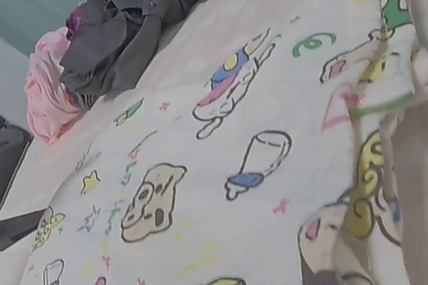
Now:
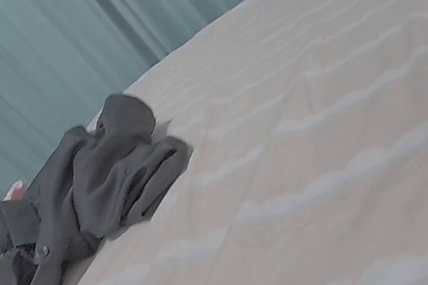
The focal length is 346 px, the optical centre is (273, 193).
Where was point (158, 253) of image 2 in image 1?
out of view
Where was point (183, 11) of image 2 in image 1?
out of view
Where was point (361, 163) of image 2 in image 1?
out of view
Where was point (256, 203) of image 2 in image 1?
out of view
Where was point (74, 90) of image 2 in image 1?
out of view
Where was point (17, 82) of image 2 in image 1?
out of view
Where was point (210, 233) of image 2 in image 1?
out of view
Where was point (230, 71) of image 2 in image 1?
out of view
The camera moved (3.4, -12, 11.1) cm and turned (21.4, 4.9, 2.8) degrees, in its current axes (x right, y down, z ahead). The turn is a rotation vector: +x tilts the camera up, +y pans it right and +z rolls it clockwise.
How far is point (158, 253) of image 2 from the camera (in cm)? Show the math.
Match in image 1: out of view, so can't triangulate
Depth ≈ 25.4 cm
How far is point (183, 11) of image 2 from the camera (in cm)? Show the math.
Match in image 1: out of view, so can't triangulate
Depth ≈ 128.3 cm
